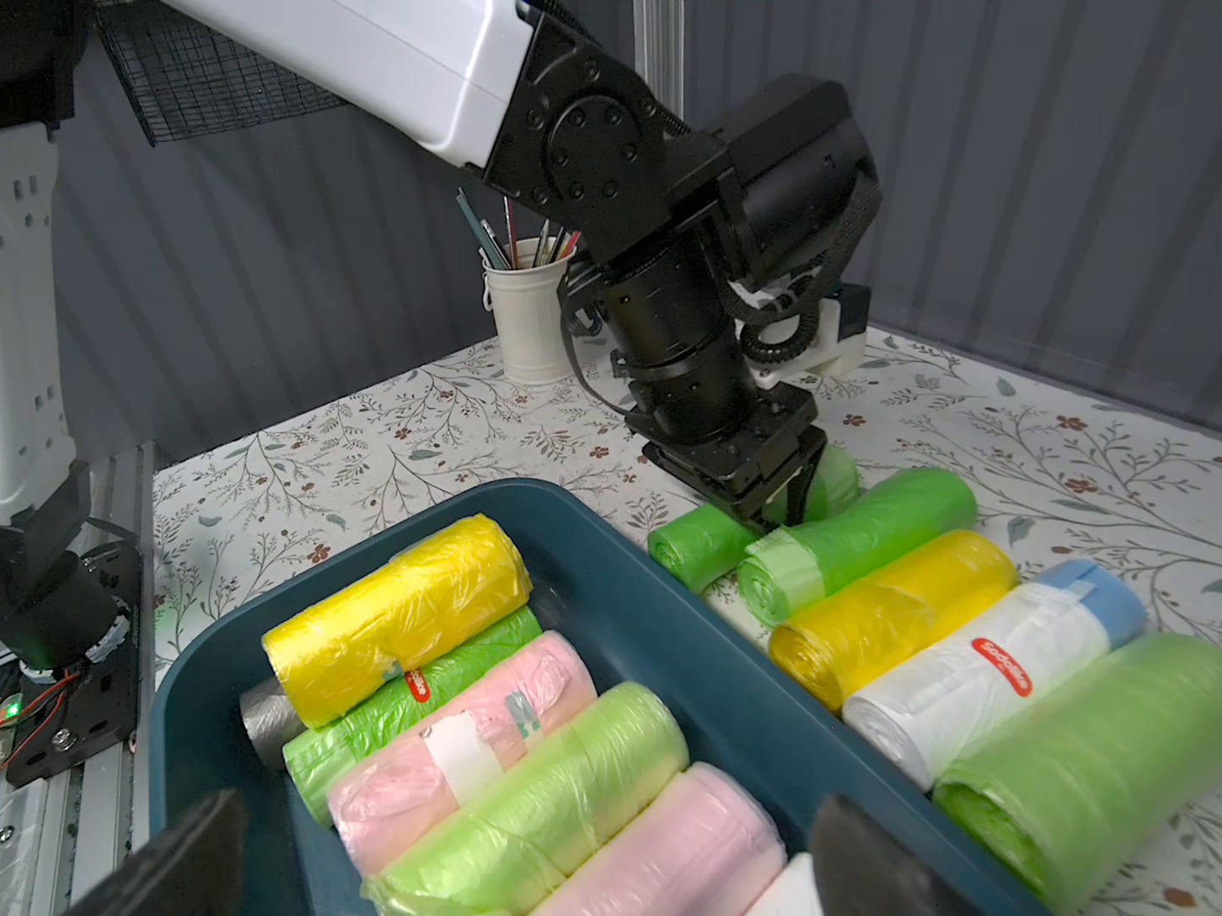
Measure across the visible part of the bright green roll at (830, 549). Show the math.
Real size ≈ 15.4 cm
Edge pixels: (742, 594), (964, 482)
Apparent size = sqrt((964 - 742)^2 + (594 - 482)^2) = 249 px
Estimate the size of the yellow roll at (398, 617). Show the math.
Real size ≈ 12.8 cm
Edge pixels: (283, 686), (515, 548)
Apparent size = sqrt((515 - 283)^2 + (686 - 548)^2) = 270 px
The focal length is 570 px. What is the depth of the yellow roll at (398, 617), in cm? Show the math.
Distance = focal length * real size / apparent size = 570 * 12.8 / 270 = 27.0 cm
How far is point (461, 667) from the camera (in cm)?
30.2
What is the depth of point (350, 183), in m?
0.66
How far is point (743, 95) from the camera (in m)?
0.67
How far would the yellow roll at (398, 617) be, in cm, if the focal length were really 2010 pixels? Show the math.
Distance = focal length * real size / apparent size = 2010 * 12.8 / 270 = 95.3 cm
